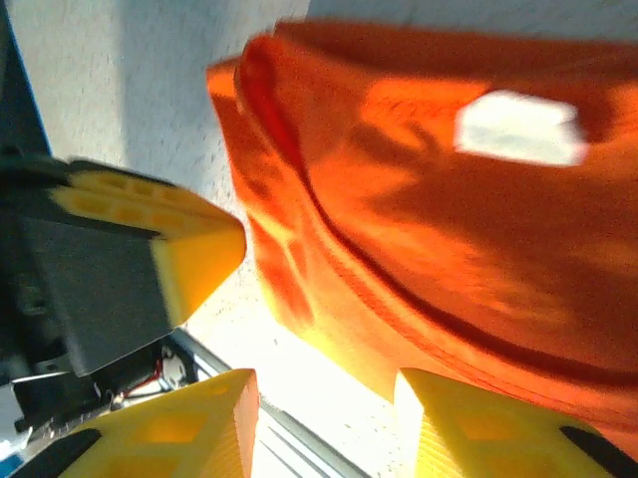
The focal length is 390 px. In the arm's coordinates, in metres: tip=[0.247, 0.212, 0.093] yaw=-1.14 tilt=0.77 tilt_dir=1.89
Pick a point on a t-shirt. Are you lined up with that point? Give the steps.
T-shirt: at (449, 229)
Spot straight below the gripper: (434, 305)
Gap right in the picture ≈ 0.003 m
Gap up in the picture ≈ 0.027 m
Picture right, in the arm's axes = (cos(yaw), sin(yaw)) = (cos(-1.14), sin(-1.14)) = (0.418, -0.909)
Picture up, in the arm's axes = (-sin(yaw), cos(yaw)) = (0.909, 0.418)
Move = gap right * picture right + gap up * picture up = 0.003 * (0.418, -0.909) + 0.027 * (0.909, 0.418) = (0.026, 0.009) m
New position = tip + move = (0.247, 0.212) + (0.026, 0.009) = (0.273, 0.221) m
Length of the move = sqrt(0.026^2 + 0.009^2) = 0.028 m
Lined up (within 0.02 m)? 0.028 >= 0.02, so no
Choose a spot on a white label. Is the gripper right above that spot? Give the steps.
White label: at (518, 128)
Spot straight below the gripper: (434, 305)
Gap right in the picture ≈ 0.020 m
Gap up in the picture ≈ 0.057 m
Picture right, in the arm's axes = (cos(yaw), sin(yaw)) = (cos(-1.14), sin(-1.14)) = (0.418, -0.909)
Picture up, in the arm's axes = (-sin(yaw), cos(yaw)) = (0.909, 0.418)
Move = gap right * picture right + gap up * picture up = 0.020 * (0.418, -0.909) + 0.057 * (0.909, 0.418) = (0.060, 0.006) m
New position = tip + move = (0.247, 0.212) + (0.060, 0.006) = (0.307, 0.218) m
Length of the move = sqrt(0.060^2 + 0.006^2) = 0.060 m
Lined up (within 0.02 m)? 0.060 >= 0.02, so no
